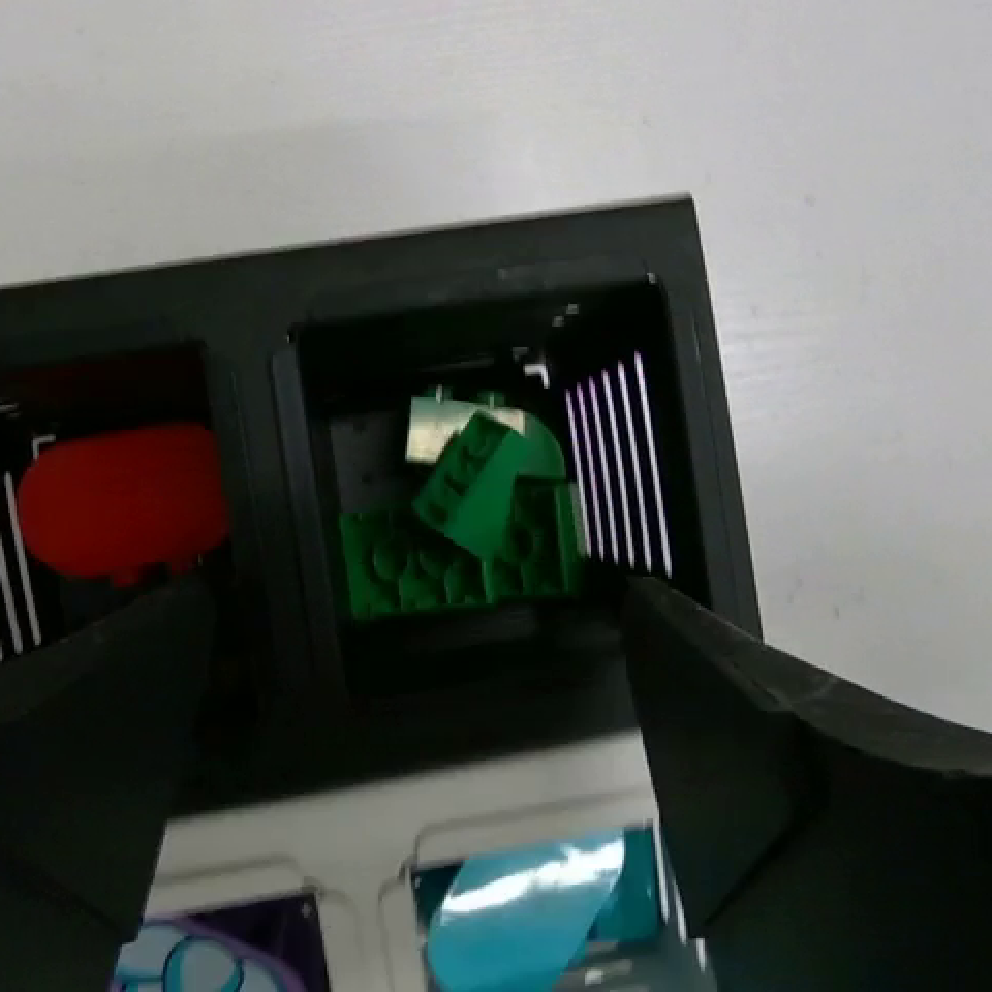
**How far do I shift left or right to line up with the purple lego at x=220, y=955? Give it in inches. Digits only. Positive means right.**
-1.9

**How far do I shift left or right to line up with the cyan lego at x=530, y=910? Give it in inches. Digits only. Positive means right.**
+1.1

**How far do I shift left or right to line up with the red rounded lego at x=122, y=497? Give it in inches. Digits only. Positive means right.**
-3.2

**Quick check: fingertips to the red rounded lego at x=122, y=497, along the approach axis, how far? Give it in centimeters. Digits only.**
5.9

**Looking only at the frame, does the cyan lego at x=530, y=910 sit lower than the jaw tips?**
yes

